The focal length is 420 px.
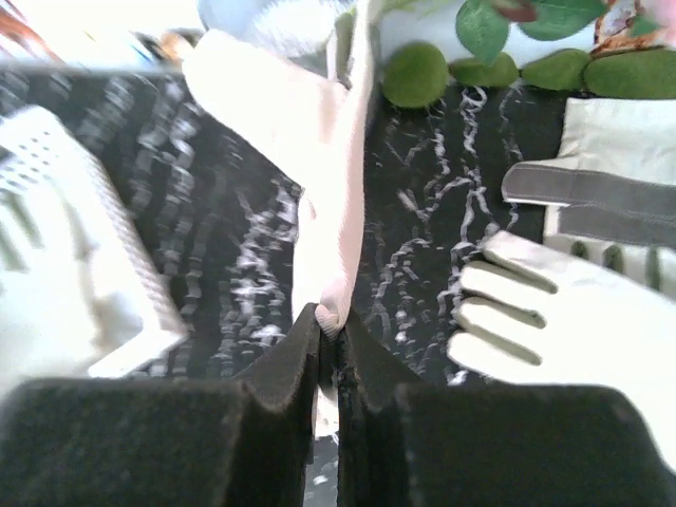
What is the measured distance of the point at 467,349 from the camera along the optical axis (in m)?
0.393

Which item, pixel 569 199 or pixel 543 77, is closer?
pixel 569 199

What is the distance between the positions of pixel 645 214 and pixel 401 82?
292 millimetres

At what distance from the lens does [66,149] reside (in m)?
0.456

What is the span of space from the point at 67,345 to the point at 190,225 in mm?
172

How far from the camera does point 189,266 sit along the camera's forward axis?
0.456 metres

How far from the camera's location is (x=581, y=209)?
0.422 meters

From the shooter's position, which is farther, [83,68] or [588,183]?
[83,68]

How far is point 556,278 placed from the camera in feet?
1.254

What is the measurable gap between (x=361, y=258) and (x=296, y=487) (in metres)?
0.380

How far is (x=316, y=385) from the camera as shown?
3.02 inches

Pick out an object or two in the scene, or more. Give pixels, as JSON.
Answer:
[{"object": "cream glove", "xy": [306, 137]}]

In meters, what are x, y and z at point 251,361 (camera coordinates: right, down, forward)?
(-0.088, 0.105, 0.419)

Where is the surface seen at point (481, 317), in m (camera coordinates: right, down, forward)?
(0.135, 0.056, 0.392)

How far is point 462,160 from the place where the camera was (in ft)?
1.514

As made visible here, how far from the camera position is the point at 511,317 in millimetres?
389

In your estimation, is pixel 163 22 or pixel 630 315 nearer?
pixel 630 315

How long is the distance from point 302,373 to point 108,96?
592mm
